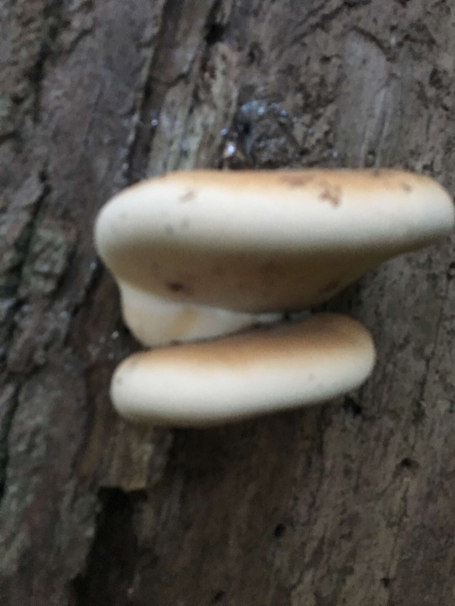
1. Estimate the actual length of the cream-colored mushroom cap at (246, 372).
6.8 centimeters
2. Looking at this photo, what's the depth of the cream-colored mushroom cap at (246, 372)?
19.0 centimeters
